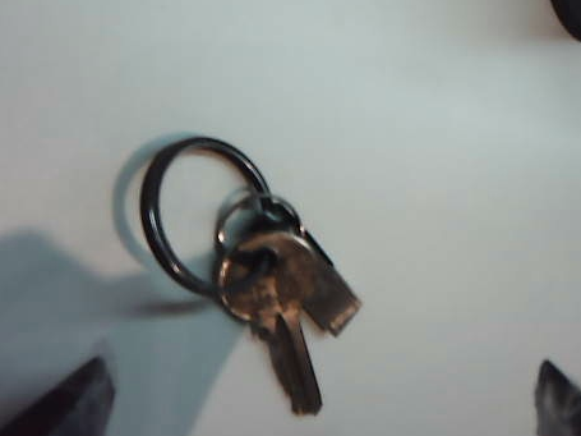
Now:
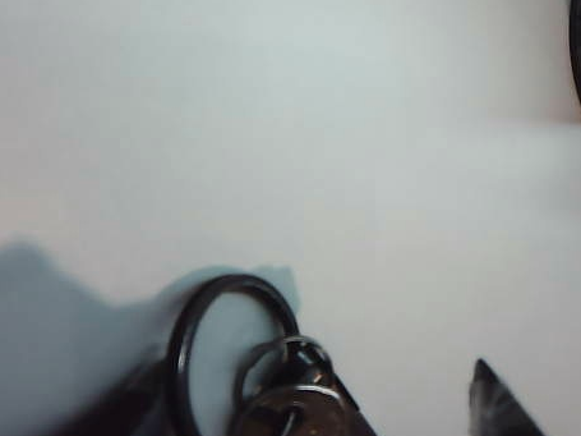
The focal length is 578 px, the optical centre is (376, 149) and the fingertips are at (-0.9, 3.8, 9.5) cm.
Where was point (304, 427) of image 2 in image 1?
[279, 269]
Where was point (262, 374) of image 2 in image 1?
[242, 229]
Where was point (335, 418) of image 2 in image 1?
[305, 263]
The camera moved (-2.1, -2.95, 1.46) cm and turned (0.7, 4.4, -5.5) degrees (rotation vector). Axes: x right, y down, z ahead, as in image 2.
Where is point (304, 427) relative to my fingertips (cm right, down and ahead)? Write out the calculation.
Same point in image 1: (279, 269)
Lens distortion: small
Without the rotation = (279, 269) rotated by (-0.7, -4.4, 5.5) degrees = (221, 266)
Disparity in y = 266 - 427 = -161 px
Pixels from centre = 266 - 149 = 117 px
Depth = (focal length * move down - pixels from centre * move ahead) / disparity = (578 * (-2.95) - 117 * 1.46) / (-161) = (-1705.1 - 170.82) / (-161) = -1875.92 / (-161) = 11.7 cm
Right of the camera = (x - centre x) * depth / focal length = (304 - 376) * 11.7 / 578 = -1.5 cm
Down from the camera = (y - centre y) * depth / focal length = (427 - 149) * 11.7 / 578 = 5.6 cm
From the fingertips = (right, down, depth) - fingertips = (-1.5, 5.6, 11.7) - (-0.9, 3.8, 9.5) = (-0.6, 1.8, 2.2) cm
Between the fingers? no
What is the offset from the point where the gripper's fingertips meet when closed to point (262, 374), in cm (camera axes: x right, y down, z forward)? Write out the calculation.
Same point in image 1: (242, 229)
Lens distortion: small
Without the rotation = (242, 229) rotated by (-0.7, -4.4, 5.5) degrees = (186, 222)
Disparity in y = 222 - 374 = -152 px
Pixels from centre = 222 - 149 = 73 px
Depth = (focal length * move down - pixels from centre * move ahead) / disparity = (578 * (-2.95) - 73 * 1.46) / (-152) = (-1705.1 - 106.58) / (-152) = -1811.68 / (-152) = 11.9 cm
Right of the camera = (x - centre x) * depth / focal length = (262 - 376) * 11.9 / 578 = -2.3 cm
Down from the camera = (y - centre y) * depth / focal length = (374 - 149) * 11.9 / 578 = 4.6 cm
From the fingertips = (right, down, depth) - fingertips = (-2.3, 4.6, 11.9) - (-0.9, 3.8, 9.5) = (-1.4, 0.8, 2.4) cm
Between the fingers? no
